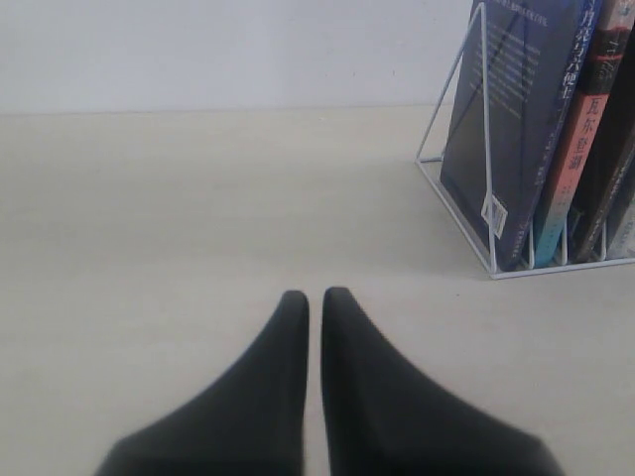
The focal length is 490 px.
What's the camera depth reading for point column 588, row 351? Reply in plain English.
It's roughly 33.3 centimetres from the lens.
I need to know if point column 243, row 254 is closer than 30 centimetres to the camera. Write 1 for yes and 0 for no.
0
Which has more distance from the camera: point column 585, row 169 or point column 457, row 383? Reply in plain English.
That would be point column 585, row 169.
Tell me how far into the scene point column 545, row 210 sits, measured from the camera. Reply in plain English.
About 38.1 centimetres from the camera.
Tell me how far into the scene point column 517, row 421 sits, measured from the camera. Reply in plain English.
The depth is 28.9 centimetres.
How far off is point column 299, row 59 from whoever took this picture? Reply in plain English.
It's 63.6 centimetres away.
